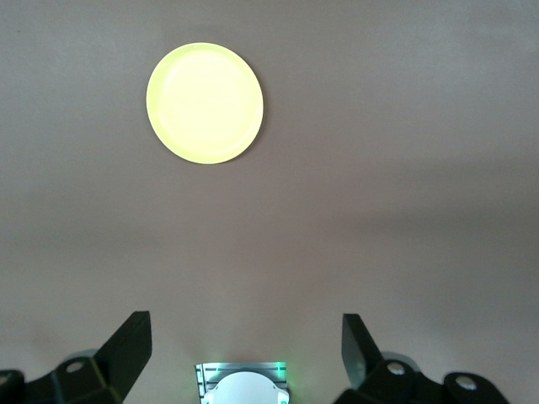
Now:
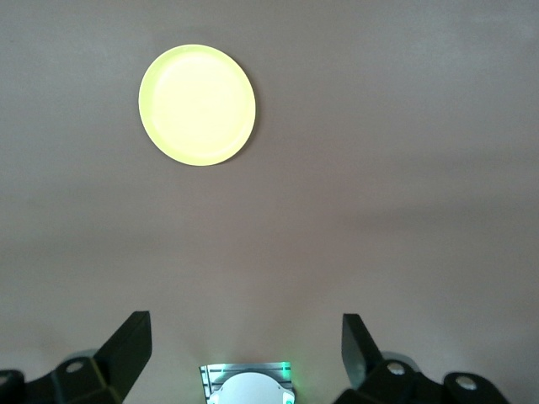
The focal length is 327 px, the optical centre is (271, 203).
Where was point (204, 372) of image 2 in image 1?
[199, 370]
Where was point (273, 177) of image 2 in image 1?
[277, 177]
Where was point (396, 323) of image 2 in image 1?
[392, 326]
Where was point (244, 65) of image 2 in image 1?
[253, 65]
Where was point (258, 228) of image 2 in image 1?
[261, 228]
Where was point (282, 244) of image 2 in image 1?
[283, 244]
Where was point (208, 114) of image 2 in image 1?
[215, 112]
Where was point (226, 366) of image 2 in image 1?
[221, 365]
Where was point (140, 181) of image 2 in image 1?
[143, 177]
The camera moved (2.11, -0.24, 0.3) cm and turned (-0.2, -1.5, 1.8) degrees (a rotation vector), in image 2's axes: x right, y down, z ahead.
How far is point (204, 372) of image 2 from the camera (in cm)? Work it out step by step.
Match in image 1: (199, 370)
Lens distortion: small
Without the rotation = (199, 370) rotated by (0.2, 1.5, -1.8) degrees = (213, 370)
Shift in x = 213 - 204 = 9 px, too small to triangulate
Estimated depth ≈ 70.9 cm
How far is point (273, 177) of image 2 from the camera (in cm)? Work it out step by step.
Match in image 1: (277, 177)
Lens distortion: small
Without the rotation = (277, 177) rotated by (0.2, 1.5, -1.8) degrees = (285, 176)
Shift in x = 285 - 273 = 12 px
Pixels from centre = 285 - 271 = 14 px
Depth = (focal length · move right - pixels from centre · move ahead) / shift = (327 · 2.11 - 14 · 0.3) / 12 = (689.97 - 4.2) / 12 = 685.77 / 12 = 57.1 cm
